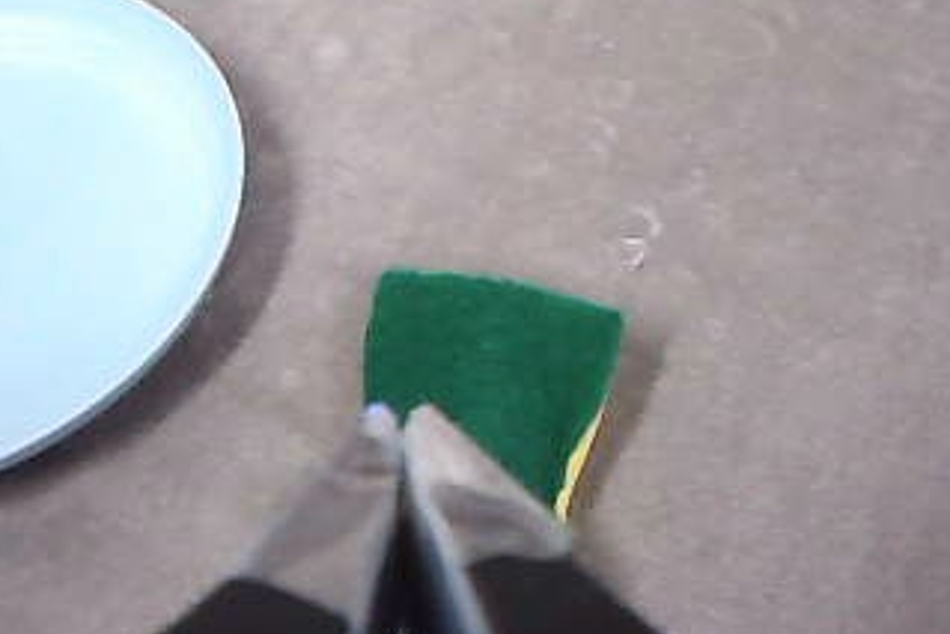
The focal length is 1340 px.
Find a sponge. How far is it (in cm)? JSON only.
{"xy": [516, 361], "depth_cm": 34.5}
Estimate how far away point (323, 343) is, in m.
0.393
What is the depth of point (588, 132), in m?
0.438
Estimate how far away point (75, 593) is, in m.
0.350
